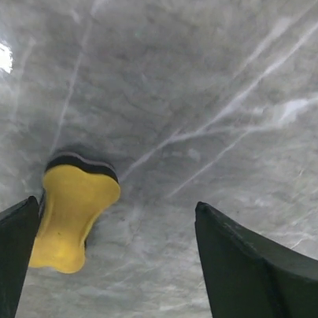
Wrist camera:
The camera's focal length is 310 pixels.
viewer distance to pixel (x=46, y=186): 146 mm
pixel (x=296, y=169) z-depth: 194 mm
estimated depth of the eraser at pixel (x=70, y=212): 155 mm
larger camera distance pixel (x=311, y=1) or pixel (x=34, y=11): pixel (x=311, y=1)
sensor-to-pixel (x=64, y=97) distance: 145 mm
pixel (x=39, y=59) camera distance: 135 mm
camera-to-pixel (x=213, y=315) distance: 120 mm
